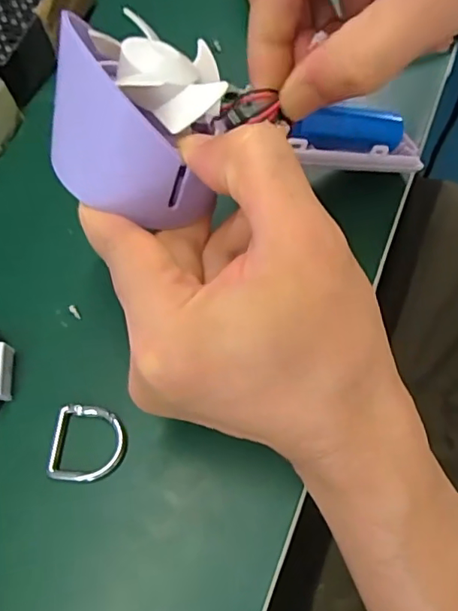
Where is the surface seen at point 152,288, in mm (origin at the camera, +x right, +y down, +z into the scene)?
(-23, -4, 170)

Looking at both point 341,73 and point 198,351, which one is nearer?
point 198,351

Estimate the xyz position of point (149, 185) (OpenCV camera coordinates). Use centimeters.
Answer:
(-2.7, -4.0, 20.0)

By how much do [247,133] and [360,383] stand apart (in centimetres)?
8.5

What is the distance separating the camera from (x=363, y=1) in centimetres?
24.4

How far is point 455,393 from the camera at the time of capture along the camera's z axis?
37.4 cm

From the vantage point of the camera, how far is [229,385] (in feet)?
0.53

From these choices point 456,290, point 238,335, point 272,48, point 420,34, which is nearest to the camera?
point 238,335

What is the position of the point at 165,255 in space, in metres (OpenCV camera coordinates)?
(-0.021, -0.015, 0.185)

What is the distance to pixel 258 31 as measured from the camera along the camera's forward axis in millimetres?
215

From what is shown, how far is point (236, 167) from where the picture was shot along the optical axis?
0.17 metres

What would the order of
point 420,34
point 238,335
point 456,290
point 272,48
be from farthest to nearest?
1. point 456,290
2. point 272,48
3. point 420,34
4. point 238,335

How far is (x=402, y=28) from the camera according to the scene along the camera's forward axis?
19.0 cm

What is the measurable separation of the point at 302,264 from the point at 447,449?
25.8 cm

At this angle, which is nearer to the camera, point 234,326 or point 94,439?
point 234,326

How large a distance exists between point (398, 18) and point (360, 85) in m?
0.02

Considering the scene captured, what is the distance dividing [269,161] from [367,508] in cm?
11.6

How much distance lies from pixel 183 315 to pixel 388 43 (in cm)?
11.7

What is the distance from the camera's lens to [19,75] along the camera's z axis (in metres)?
0.31

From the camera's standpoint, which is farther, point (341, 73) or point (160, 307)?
point (341, 73)

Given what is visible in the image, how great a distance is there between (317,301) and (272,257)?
0.02m

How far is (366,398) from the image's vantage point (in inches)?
6.62

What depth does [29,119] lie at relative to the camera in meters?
0.32
